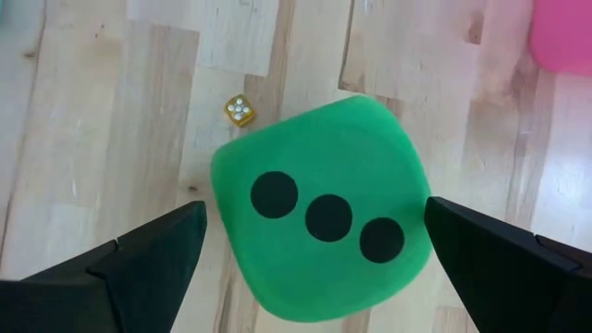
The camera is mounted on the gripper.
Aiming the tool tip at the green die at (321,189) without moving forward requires 2 mm to the left and 12 mm up.
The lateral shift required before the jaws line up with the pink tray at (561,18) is 162 mm to the right.
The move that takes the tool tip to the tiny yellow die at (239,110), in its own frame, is 42 mm to the left, 24 mm up and 76 mm forward.
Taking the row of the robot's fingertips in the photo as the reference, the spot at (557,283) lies below it.
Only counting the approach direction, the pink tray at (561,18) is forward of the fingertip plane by 121 mm.
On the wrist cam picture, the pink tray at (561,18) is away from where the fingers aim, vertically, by 76 mm up.
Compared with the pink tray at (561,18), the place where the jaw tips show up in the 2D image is lower.
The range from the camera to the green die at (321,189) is 104 mm.
